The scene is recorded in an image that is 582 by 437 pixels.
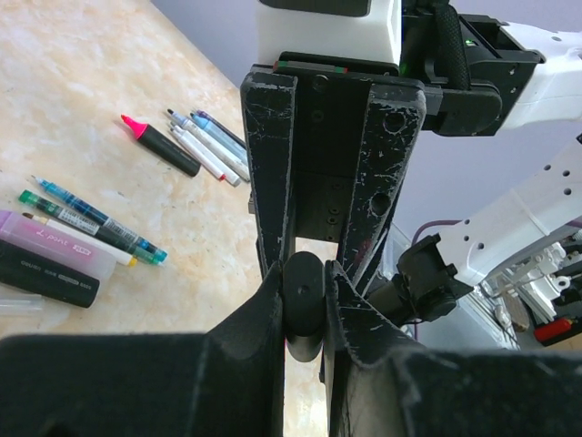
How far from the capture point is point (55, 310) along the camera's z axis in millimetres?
281

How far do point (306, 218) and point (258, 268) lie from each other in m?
0.259

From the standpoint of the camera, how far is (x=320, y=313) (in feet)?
0.354

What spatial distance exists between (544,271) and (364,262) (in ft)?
3.005

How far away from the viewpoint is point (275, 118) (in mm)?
154

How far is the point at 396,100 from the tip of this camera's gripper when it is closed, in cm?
7.2

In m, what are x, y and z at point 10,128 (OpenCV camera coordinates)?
(-0.235, -0.075, 0.337)

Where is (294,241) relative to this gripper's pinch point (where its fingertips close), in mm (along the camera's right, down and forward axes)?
(-5, -8, 45)

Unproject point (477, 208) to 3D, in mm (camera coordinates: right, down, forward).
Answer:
(382, -21, 782)

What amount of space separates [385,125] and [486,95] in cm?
11.7

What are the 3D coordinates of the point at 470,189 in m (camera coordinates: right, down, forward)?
(0.359, -0.057, 0.766)

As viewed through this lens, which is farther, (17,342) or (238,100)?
(238,100)

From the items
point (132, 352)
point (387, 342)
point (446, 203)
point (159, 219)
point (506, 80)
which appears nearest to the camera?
point (132, 352)

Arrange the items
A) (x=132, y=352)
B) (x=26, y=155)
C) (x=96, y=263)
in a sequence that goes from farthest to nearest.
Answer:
(x=26, y=155) > (x=96, y=263) > (x=132, y=352)

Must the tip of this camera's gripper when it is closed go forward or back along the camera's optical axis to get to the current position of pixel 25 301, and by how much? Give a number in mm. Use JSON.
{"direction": "forward", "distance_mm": 119}

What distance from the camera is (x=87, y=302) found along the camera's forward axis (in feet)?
0.951

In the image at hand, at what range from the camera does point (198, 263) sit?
0.399m

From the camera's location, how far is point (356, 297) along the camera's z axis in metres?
0.104

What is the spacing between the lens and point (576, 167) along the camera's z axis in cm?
38.7

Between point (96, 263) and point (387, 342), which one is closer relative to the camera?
point (387, 342)

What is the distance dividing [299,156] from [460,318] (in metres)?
0.759

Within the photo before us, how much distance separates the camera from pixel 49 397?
0.032 m

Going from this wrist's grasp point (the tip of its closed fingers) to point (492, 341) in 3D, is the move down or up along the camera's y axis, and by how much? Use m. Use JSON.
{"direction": "down", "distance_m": 0.260}

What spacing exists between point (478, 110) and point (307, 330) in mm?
192

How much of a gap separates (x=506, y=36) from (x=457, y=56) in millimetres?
69

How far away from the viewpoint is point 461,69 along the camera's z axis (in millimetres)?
222

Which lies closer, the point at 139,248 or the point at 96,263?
the point at 96,263
